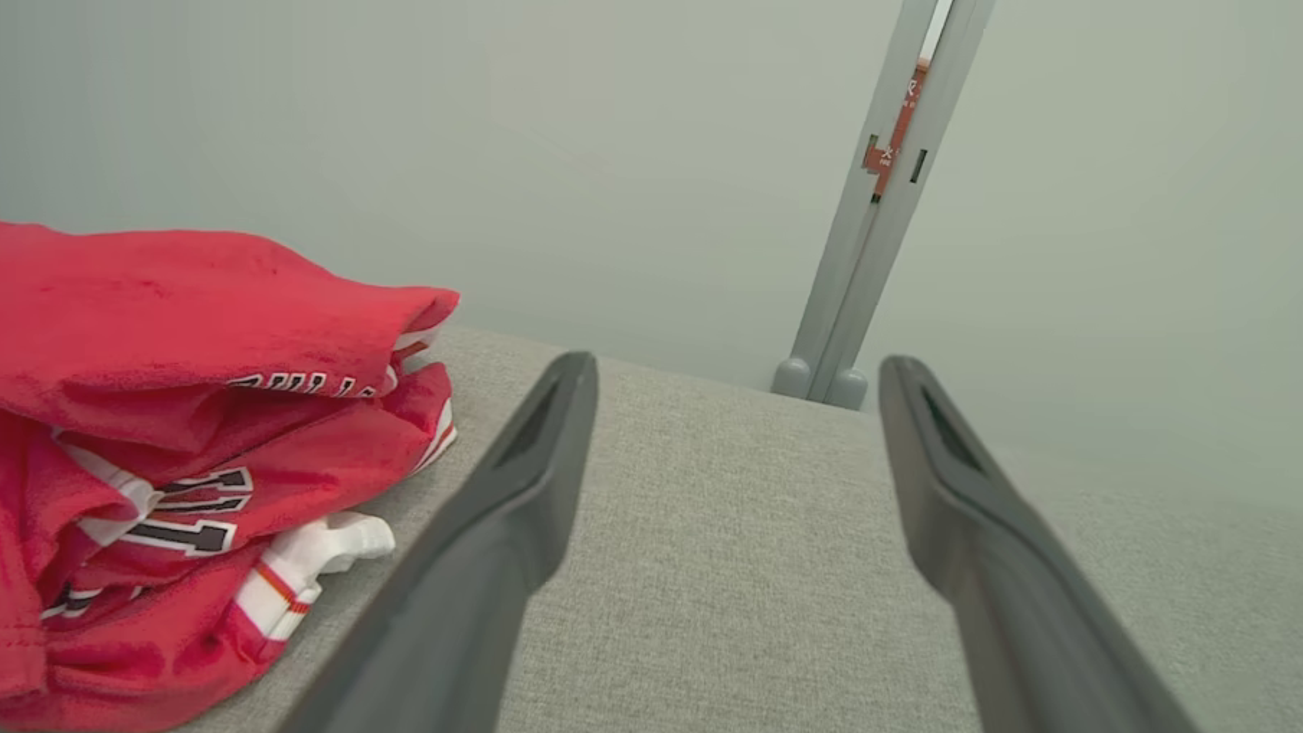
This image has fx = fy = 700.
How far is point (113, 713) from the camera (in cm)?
18.9
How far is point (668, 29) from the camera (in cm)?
64.5
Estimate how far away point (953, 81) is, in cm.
66.6
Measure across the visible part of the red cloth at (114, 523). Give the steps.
Physical size ≈ 14.9 cm
Edge pixels: (106, 731), (126, 233)
Size in pixels = √((126 − 106)² + (731 − 233)²) = 498 px
